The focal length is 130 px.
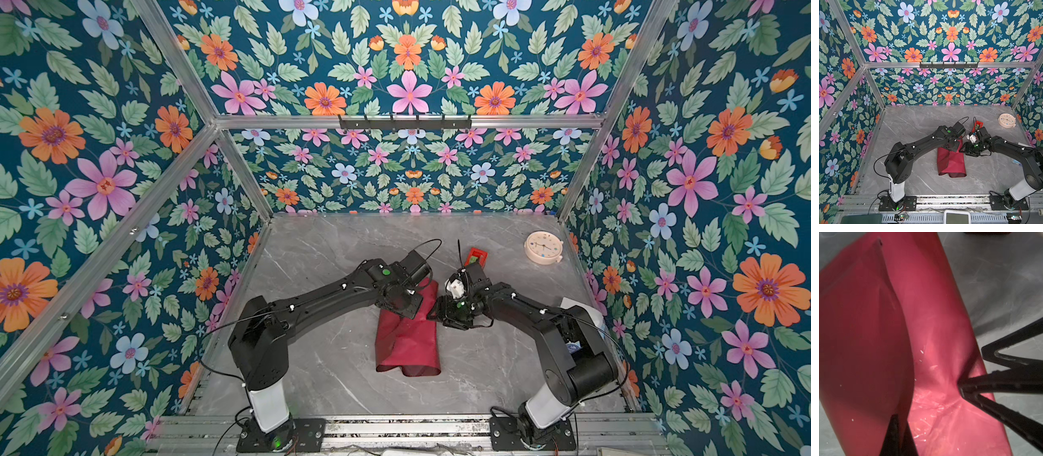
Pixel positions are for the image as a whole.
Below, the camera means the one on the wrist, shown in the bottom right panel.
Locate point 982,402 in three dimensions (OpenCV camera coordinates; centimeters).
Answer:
(3.8, 4.3, 11.6)

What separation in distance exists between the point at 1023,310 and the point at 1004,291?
3.8cm

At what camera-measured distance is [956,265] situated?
0.19m

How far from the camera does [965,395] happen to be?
0.12 m

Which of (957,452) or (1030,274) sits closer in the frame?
(957,452)

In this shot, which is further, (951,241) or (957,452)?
(951,241)

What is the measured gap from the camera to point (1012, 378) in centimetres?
9.1

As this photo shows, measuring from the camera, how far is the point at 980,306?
204 millimetres

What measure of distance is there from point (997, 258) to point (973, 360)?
0.474ft

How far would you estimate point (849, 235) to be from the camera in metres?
0.15

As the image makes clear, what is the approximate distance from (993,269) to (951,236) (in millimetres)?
69

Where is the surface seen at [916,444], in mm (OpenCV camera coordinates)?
(-15, 90, 127)

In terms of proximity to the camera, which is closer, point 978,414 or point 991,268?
point 978,414

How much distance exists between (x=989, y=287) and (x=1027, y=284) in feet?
0.17

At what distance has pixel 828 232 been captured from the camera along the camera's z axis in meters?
0.14

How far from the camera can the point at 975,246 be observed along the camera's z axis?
190 mm

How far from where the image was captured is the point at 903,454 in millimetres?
62
